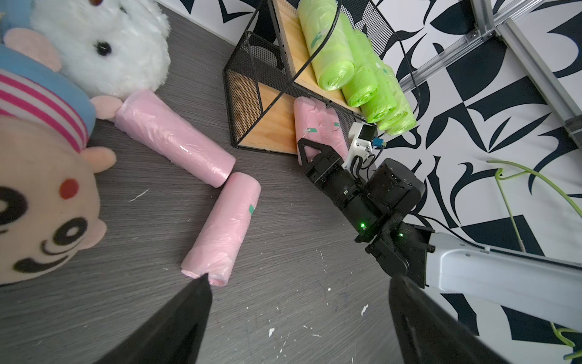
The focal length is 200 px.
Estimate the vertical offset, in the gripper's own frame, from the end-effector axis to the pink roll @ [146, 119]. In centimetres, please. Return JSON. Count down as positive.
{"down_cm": -3.7}
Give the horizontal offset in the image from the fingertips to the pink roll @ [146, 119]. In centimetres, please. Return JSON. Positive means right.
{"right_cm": -17.1}
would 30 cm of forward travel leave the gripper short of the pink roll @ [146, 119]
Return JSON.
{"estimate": false}
